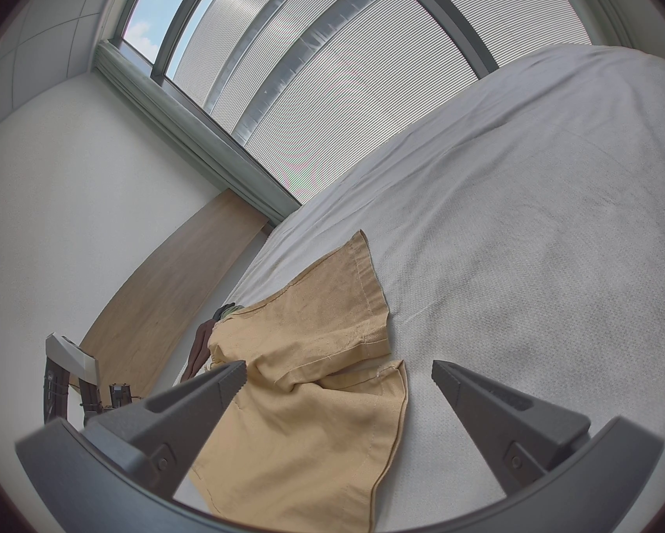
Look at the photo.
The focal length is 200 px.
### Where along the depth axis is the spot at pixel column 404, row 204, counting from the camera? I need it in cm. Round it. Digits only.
31

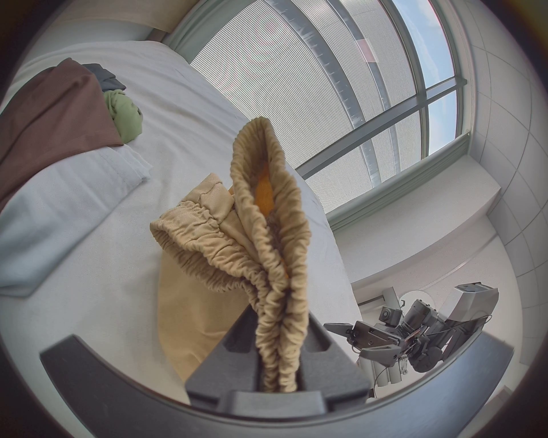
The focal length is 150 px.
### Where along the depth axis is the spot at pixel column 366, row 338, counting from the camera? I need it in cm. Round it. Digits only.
19

